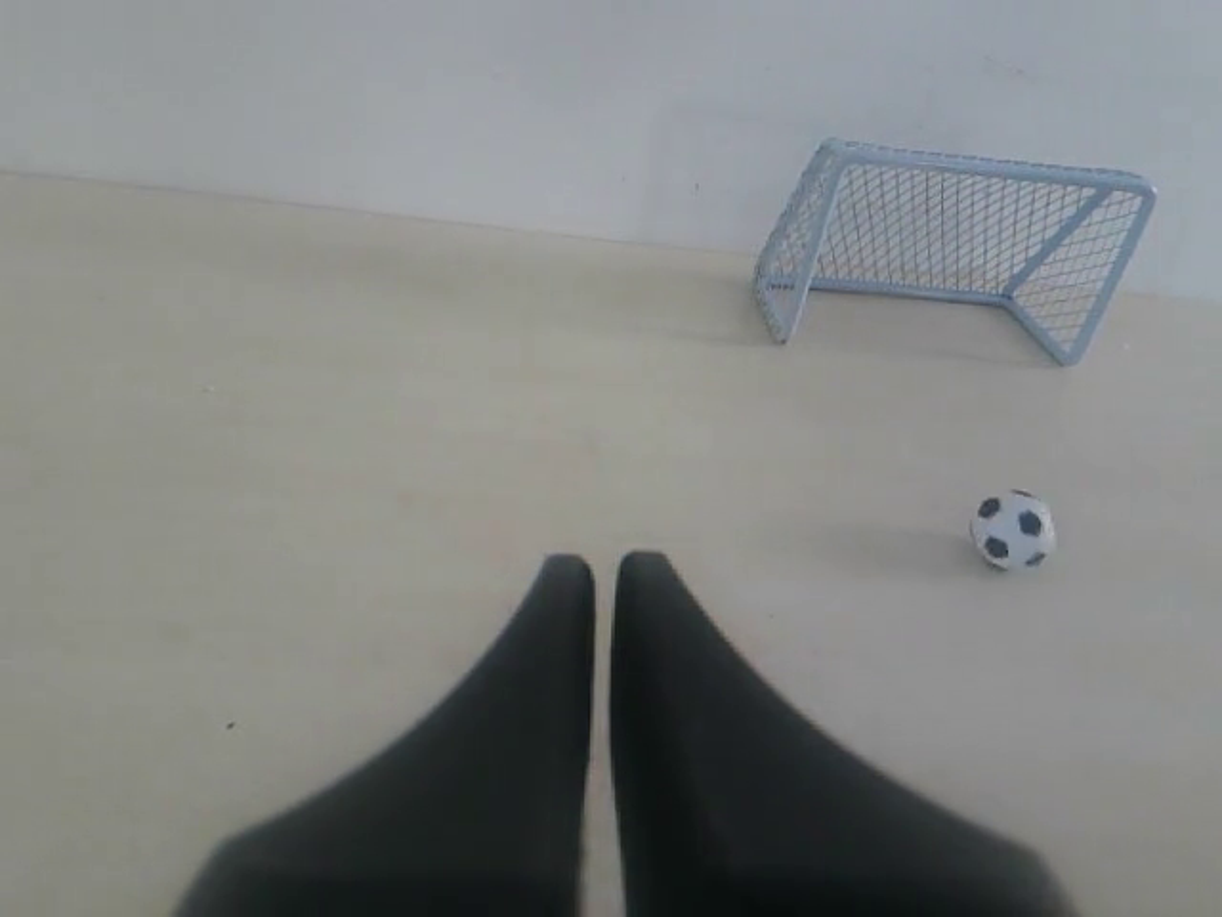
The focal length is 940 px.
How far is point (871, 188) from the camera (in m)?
0.652
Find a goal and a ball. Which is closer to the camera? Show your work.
Goal: at (953, 237), depth ≈ 67.5 cm
Ball: at (1012, 530), depth ≈ 41.5 cm
Compare the depths: 41.5 < 67.5
Closer to the camera: ball
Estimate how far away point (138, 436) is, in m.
0.442
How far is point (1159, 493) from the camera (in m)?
0.505
